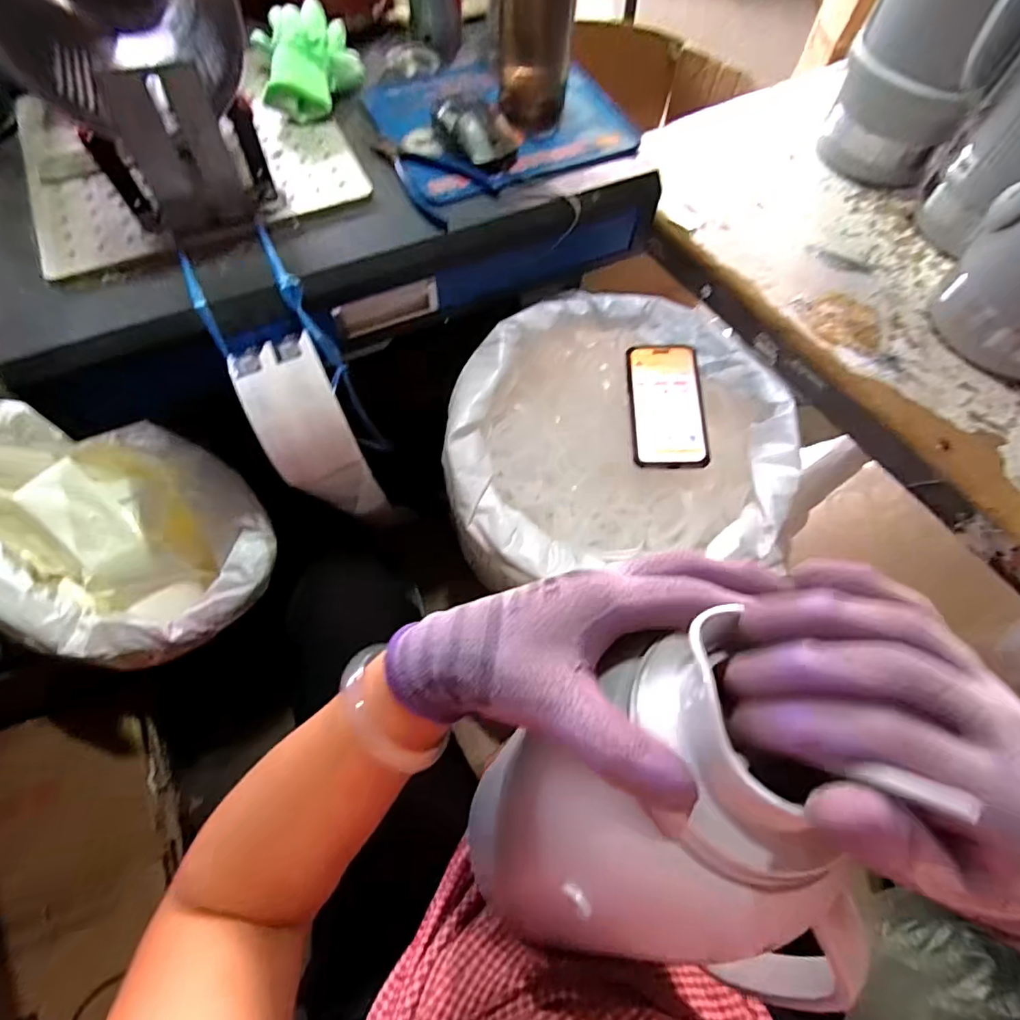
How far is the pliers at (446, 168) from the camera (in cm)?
53.7
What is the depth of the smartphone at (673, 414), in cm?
61.8
